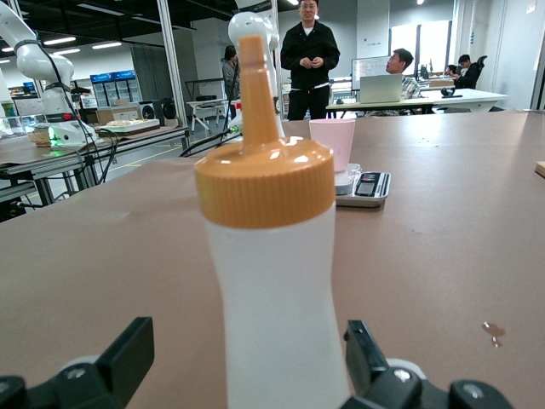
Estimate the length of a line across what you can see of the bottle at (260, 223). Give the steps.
Physical size ≈ 4.8 cm
Opposite edges: (206, 227), (335, 218)
Size in the image = √((335 - 206)² + (227 - 218)²) = 129 px
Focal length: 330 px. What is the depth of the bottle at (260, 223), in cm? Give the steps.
Depth = focal length · physical size / size in the image = 330 · 4.8 / 129 = 12.3 cm
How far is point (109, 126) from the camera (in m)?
1.749
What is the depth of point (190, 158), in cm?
96.6
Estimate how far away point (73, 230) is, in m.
0.503
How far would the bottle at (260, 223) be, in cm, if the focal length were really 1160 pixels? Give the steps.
Depth = focal length · physical size / size in the image = 1160 · 4.8 / 129 = 43.2 cm
